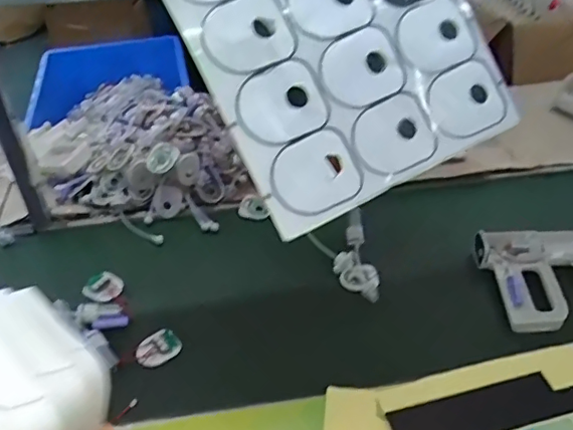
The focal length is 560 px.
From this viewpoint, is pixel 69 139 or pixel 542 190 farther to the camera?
pixel 69 139

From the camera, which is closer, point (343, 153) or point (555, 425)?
point (343, 153)

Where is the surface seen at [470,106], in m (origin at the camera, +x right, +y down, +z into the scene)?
(0.122, -0.071, 0.372)

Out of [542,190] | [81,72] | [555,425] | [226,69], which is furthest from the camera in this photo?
[81,72]

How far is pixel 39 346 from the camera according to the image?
0.293 meters

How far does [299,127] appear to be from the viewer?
0.343 meters

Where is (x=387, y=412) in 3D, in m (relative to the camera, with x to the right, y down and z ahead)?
(0.127, 0.248, 0.706)

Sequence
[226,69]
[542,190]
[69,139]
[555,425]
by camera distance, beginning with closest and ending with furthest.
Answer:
[226,69], [555,425], [542,190], [69,139]

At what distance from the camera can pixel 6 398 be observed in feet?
0.840

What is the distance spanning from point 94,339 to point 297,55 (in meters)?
0.602

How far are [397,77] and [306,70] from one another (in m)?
0.062

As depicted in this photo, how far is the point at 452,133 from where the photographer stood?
1.204 feet

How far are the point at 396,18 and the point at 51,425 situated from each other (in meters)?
0.305

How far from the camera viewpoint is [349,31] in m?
0.356

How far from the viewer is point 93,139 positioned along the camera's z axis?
1.175 m

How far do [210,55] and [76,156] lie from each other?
82.8 centimetres

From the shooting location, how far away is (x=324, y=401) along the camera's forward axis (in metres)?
0.730

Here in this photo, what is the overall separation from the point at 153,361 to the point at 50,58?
4.635ft

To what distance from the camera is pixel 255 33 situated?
0.341m

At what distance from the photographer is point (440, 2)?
0.376 m

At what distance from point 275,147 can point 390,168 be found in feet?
0.249

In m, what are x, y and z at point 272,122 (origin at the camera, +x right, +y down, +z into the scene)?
(-0.008, -0.056, 0.338)

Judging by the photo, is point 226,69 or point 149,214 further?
point 149,214
